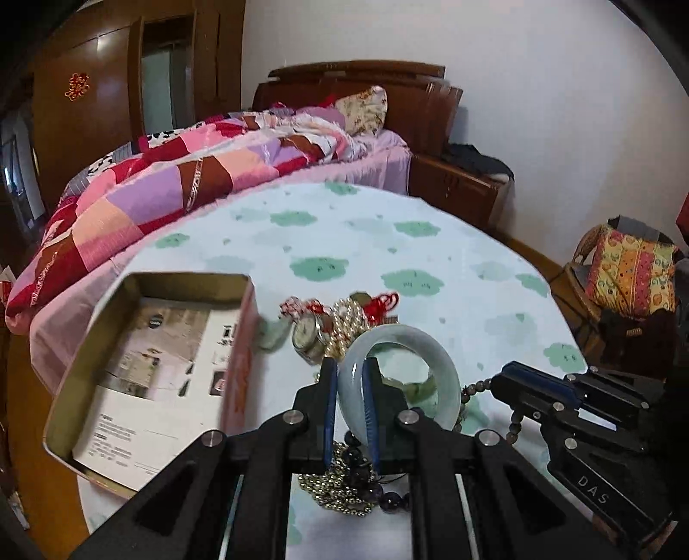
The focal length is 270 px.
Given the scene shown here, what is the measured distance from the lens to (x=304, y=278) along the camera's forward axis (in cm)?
29.0

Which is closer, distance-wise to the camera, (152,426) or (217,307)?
(152,426)

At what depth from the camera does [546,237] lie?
1.33m

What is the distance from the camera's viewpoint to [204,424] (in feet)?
0.52

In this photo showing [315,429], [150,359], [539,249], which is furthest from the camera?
[539,249]

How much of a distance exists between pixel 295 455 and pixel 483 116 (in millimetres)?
1824

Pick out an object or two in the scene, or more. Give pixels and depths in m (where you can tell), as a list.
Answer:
- pale jade bangle (401, 379)
- table (431, 241): 0.357 m
- wristwatch (308, 338): 0.214 m
- tin box (147, 371): 0.179 m
- gold bead chain (340, 491)

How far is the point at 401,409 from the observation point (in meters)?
0.09

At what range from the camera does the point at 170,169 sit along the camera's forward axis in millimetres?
659

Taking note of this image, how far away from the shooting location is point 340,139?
107.4cm

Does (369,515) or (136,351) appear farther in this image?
(136,351)

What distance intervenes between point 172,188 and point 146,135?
4.713 feet

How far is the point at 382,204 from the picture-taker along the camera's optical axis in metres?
0.42

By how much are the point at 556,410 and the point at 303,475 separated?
0.16 meters

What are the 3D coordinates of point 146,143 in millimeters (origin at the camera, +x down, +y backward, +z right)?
(-1075, -1215, -1409)

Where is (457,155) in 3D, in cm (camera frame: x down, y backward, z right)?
(-81.6, -128.1, 64.0)

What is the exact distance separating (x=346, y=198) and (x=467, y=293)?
26.0 centimetres

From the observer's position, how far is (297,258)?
0.32 meters
